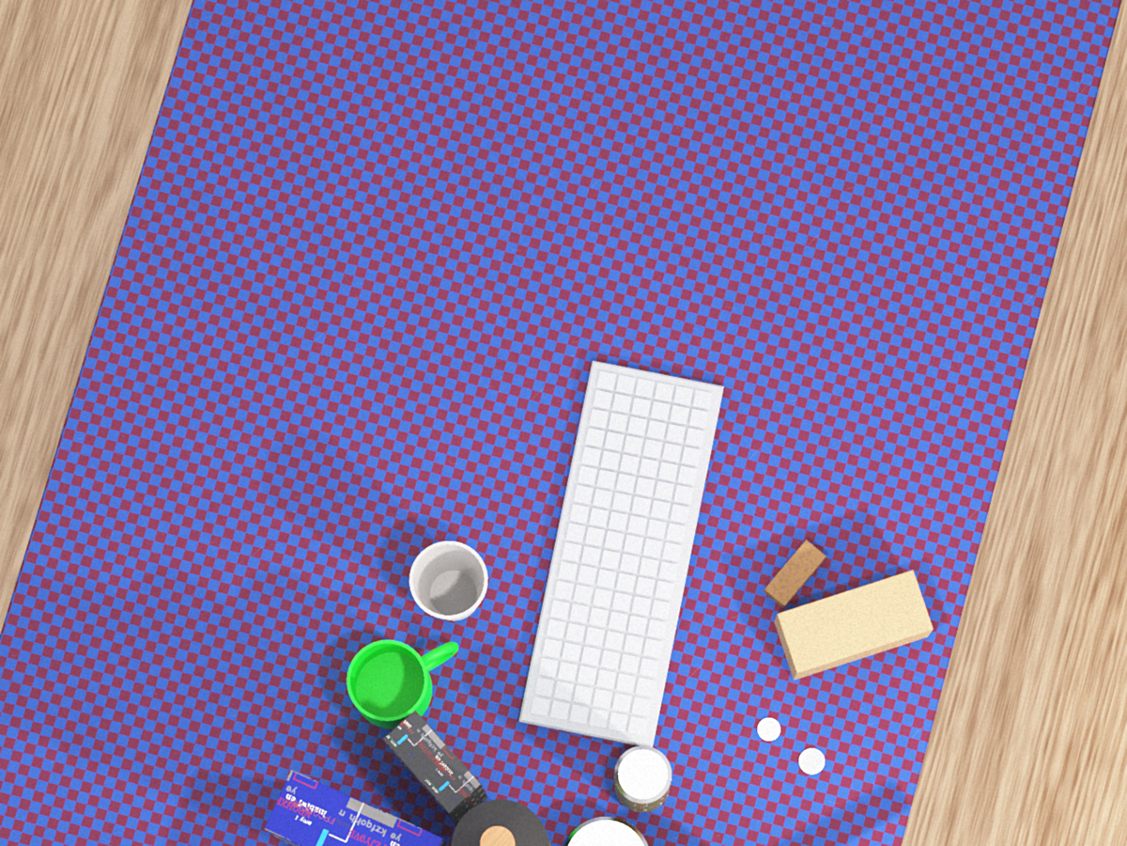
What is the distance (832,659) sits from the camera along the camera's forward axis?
354.9cm

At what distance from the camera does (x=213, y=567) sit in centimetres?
364.1

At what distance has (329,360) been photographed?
3.674m

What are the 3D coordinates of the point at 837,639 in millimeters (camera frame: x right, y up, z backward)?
(259, -205, -3552)

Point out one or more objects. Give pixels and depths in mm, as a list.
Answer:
- can (642,778): 3467 mm
- cup (448,580): 3632 mm

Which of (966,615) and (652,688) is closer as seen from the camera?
(652,688)

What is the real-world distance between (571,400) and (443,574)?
0.211m

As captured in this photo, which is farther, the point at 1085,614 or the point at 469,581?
the point at 1085,614

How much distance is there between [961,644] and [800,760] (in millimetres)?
804

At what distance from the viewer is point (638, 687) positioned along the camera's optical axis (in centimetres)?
359.8

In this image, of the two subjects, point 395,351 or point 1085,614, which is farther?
point 1085,614

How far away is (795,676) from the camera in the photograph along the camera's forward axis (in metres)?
3.583

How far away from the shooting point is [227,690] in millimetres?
3621

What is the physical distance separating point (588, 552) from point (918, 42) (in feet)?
1.989

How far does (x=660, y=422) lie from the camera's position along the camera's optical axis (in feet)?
11.948

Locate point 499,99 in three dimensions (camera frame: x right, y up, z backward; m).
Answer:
(-0.064, 0.320, -3.716)

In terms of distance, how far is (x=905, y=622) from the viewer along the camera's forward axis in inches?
139.92

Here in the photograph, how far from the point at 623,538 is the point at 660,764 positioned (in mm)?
258
